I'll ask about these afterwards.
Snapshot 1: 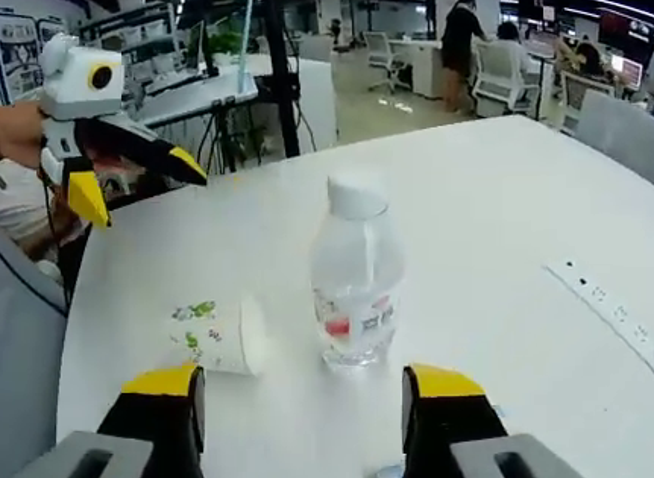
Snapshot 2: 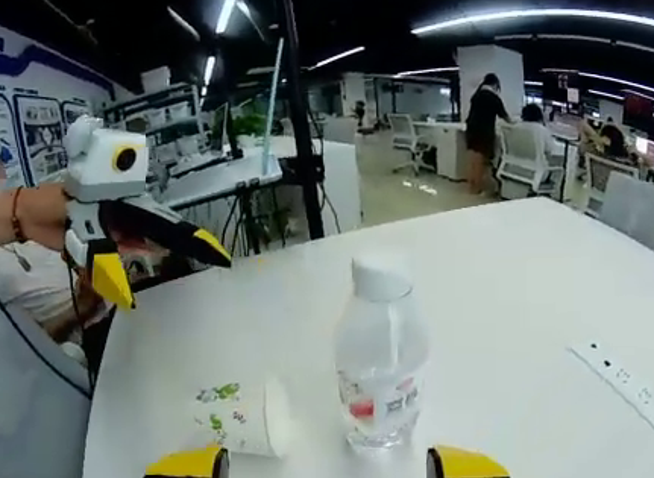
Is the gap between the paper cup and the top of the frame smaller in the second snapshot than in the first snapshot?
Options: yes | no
no
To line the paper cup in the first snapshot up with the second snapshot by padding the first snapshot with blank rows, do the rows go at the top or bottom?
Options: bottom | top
top
